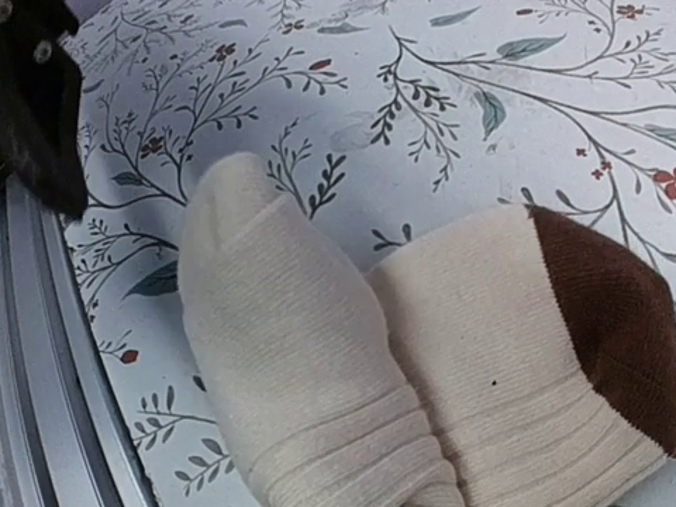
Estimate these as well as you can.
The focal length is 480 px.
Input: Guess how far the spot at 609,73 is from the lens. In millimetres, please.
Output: That's 155 mm.
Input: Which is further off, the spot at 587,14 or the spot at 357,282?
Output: Probably the spot at 587,14.
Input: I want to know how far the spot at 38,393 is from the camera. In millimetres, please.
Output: It's roughly 168 mm from the lens.
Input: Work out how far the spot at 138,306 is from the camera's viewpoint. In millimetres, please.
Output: Somewhere near 173 mm.
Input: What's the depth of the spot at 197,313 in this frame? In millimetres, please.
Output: The spot at 197,313 sits about 93 mm away.
